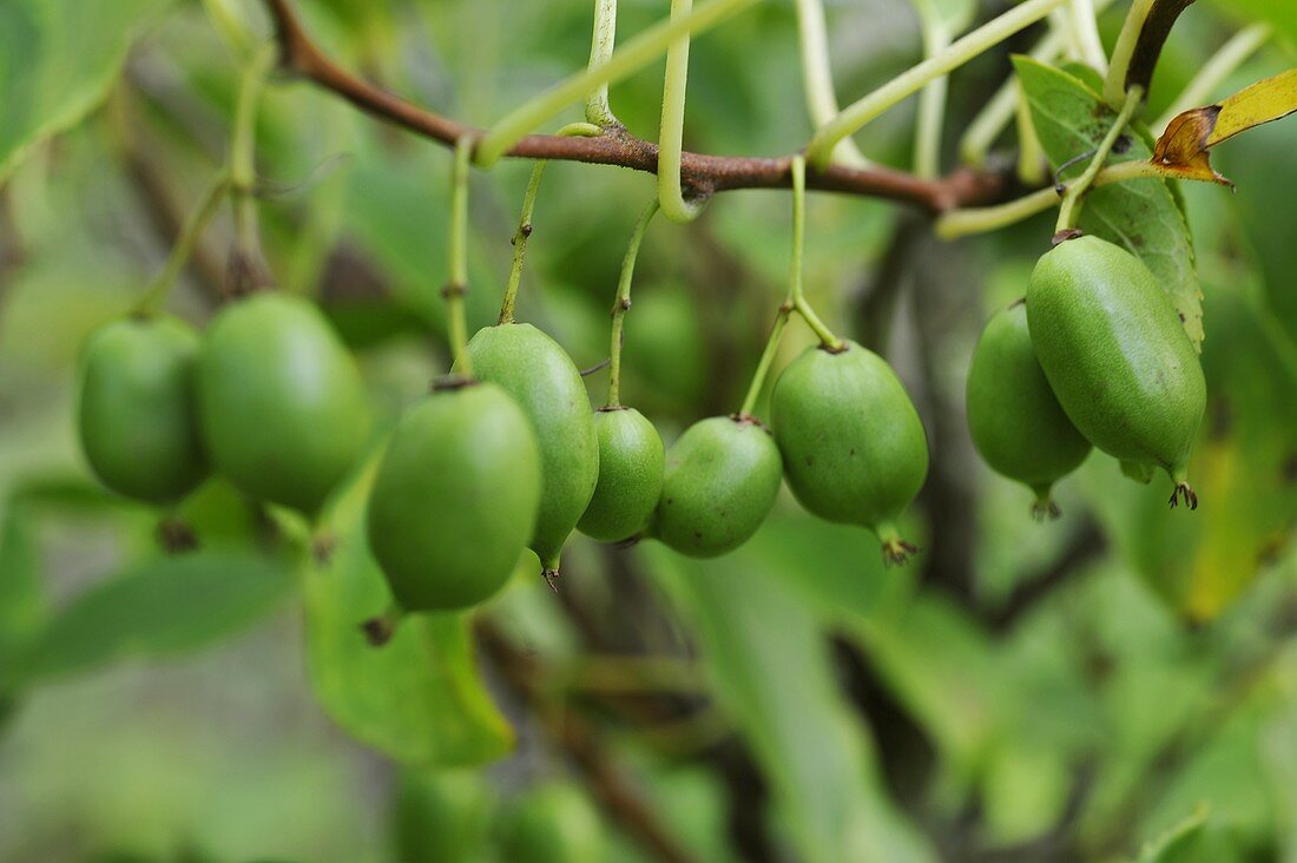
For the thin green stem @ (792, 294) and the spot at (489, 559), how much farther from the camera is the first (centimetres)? 3.0 centimetres.
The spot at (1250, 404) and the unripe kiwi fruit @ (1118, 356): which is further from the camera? The spot at (1250, 404).
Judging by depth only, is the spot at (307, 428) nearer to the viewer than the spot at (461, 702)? Yes.
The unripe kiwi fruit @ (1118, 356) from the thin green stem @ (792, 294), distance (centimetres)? 3.6 centimetres.
